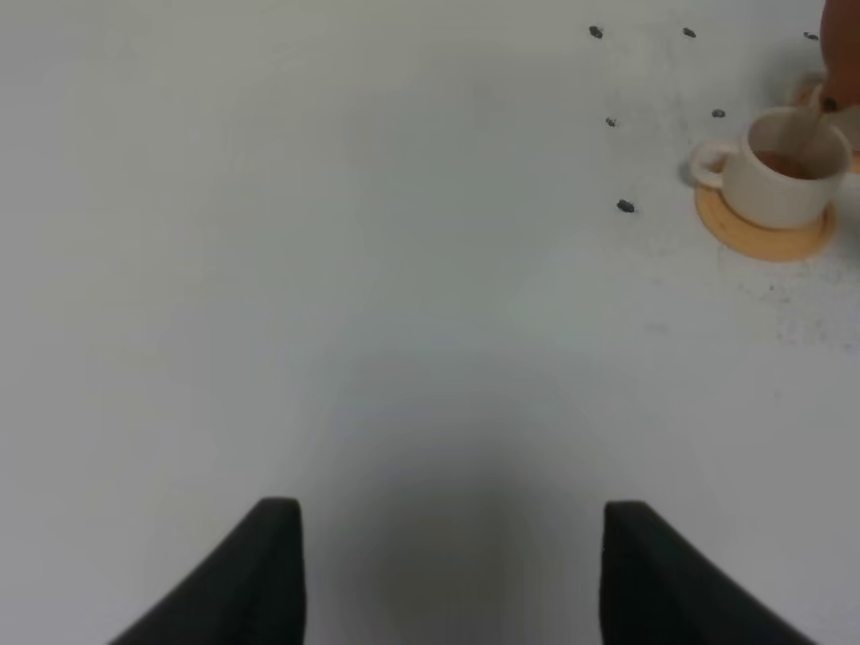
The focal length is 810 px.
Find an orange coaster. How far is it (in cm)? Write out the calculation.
Position in the image: (759, 229)
Opposite edges: (700, 218), (830, 238)
Apparent size = sqrt((830 - 700)^2 + (238 - 218)^2) = 132 px
True size: about 6.8 cm
Distance from the camera = focal length * true size / apparent size = 810 * 6.8 / 132 = 41.7 cm
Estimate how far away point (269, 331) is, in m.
0.382
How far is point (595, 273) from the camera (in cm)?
41.3
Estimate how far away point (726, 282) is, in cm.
41.5
